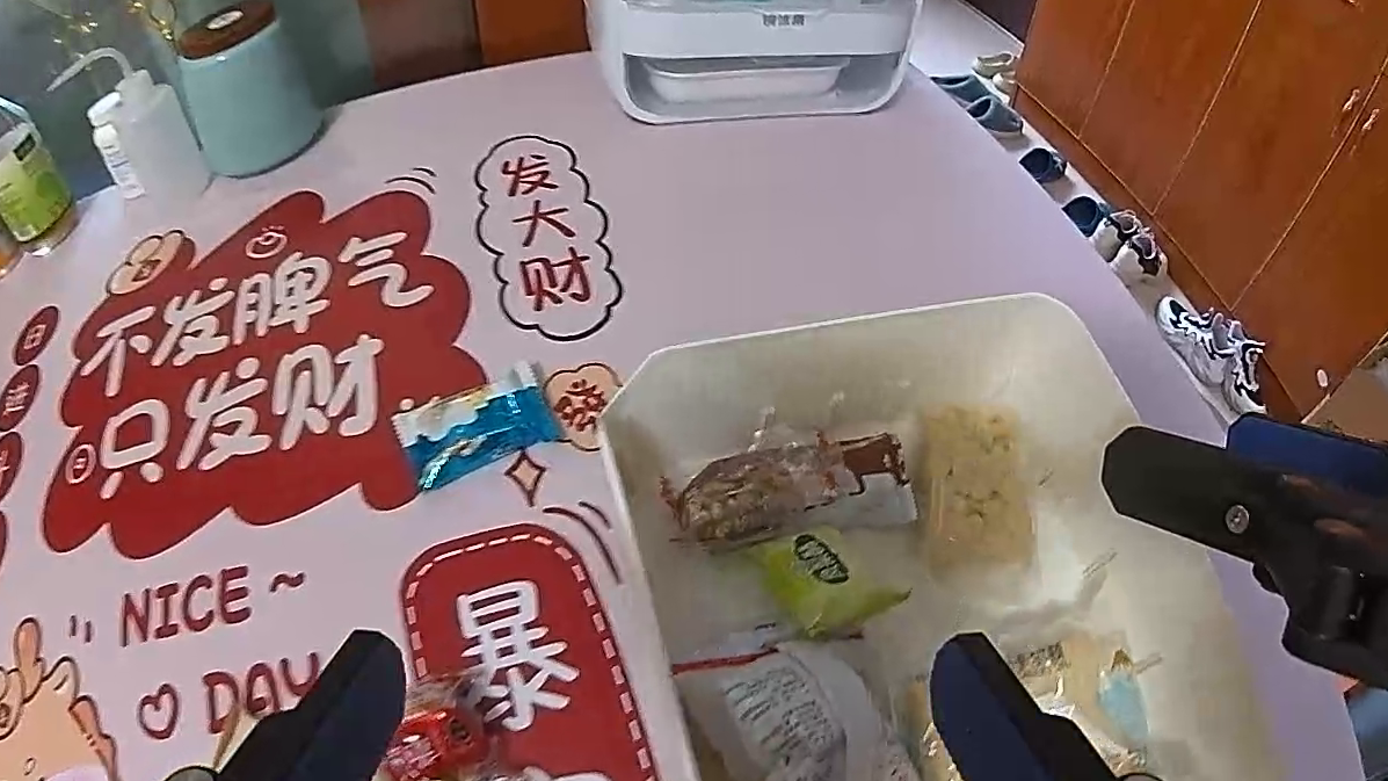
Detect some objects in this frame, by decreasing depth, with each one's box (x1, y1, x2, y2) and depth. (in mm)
- white pump bottle: [49, 48, 213, 204]; 428 mm
- blue snack package: [393, 362, 562, 491]; 345 mm
- clear plastic snack package: [920, 405, 1035, 573]; 320 mm
- clear plastic snack package: [660, 433, 917, 547]; 316 mm
- green snack package: [749, 526, 910, 637]; 295 mm

